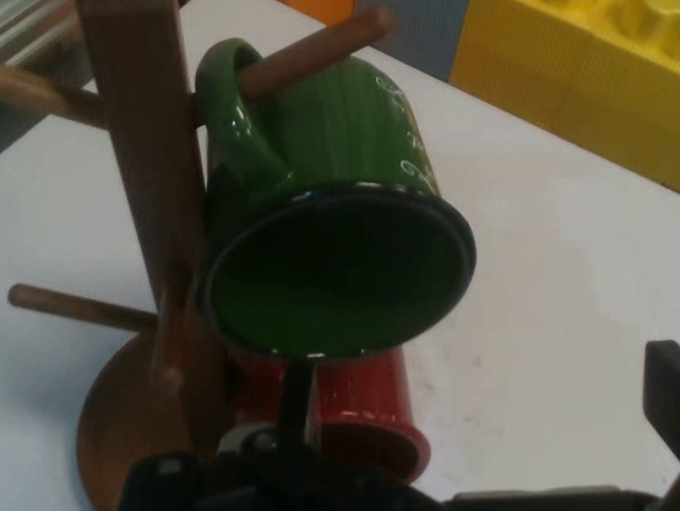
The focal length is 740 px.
The depth of the surface at <463, 41> is 37.7 in.
From the lens, the surface at <348, 5> is about 38.4 in away.
The distance from the surface at <31, 18> to the surface at <571, 452> is 23.7 in.
